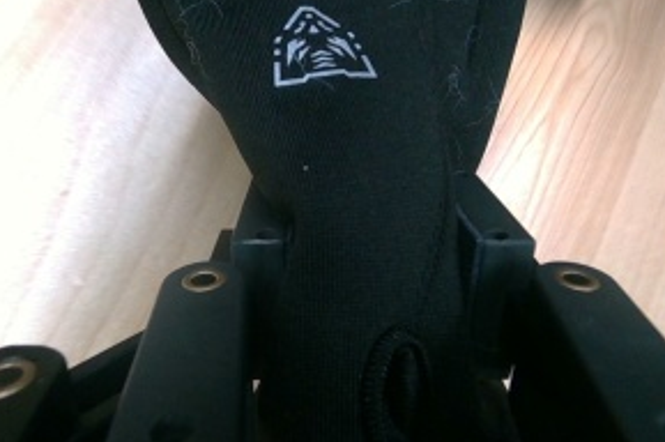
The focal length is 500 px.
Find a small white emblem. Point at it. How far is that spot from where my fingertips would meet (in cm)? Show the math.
Where the fingertips would meet: at (371, 220), depth ≈ 11.2 cm
Small white emblem: at (318, 51), depth ≈ 9.0 cm
Ahead = object depth − fingertip depth = 9.0 − 11.2 = -2.2 cm
Right of the fingertips ≈ -1.1 cm
Down from the fingertips ≈ -3.1 cm
Total distance = √(ahead² + right² + down²) = √((-2.2)² + (-1.1)² + (-3.1)²) = 4.0 cm
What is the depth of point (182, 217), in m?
0.16
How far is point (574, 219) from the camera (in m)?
0.19
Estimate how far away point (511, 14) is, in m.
0.11
